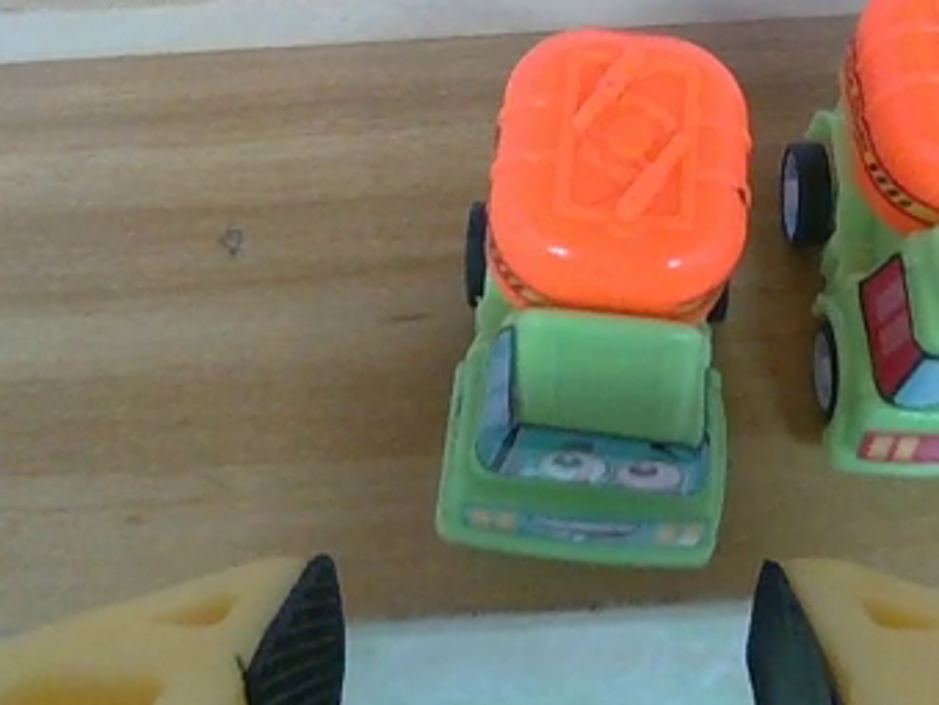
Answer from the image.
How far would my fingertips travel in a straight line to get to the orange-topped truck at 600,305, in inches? 0.9
